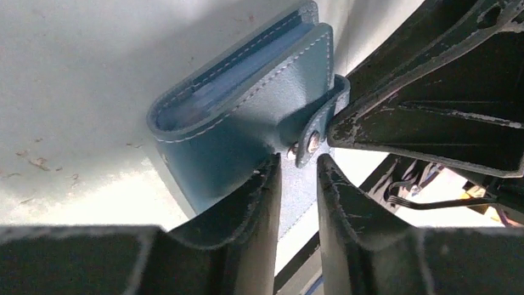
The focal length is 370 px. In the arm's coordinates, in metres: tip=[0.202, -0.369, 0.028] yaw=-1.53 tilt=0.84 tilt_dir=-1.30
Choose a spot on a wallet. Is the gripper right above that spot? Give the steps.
Wallet: at (250, 110)
Where the gripper would land: (287, 155)
Offset right in the image ≈ -0.016 m
Offset up in the image ≈ 0.033 m
Image right, in the arm's axes = (cos(yaw), sin(yaw)) = (cos(-1.53), sin(-1.53)) = (0.041, -0.999)
Image up, in the arm's axes = (-sin(yaw), cos(yaw)) = (0.999, 0.041)
Move = offset right × image right + offset up × image up = -0.016 × (0.041, -0.999) + 0.033 × (0.999, 0.041) = (0.032, 0.017) m
New position = tip + move = (0.202, -0.369) + (0.032, 0.017) = (0.234, -0.352) m
Length of the move = √(0.032² + 0.017²) = 0.036 m
Lined up (within 0.02 m)? 0.036 ≥ 0.02, so no
